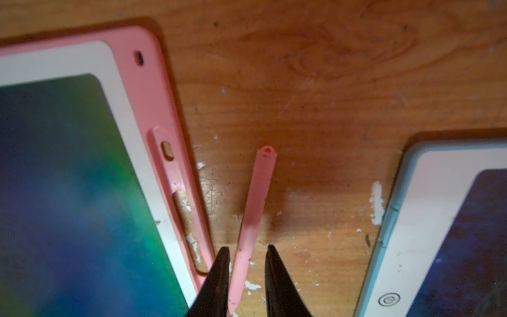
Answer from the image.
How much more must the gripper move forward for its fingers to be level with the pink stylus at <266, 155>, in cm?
0.9 centimetres
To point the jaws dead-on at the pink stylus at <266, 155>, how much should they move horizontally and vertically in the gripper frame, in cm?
Right by 0.7 centimetres / up by 5.2 centimetres
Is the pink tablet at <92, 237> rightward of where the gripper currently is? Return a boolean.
False
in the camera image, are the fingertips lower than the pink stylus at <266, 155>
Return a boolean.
True
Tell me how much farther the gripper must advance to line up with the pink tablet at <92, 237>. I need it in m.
0.007 metres
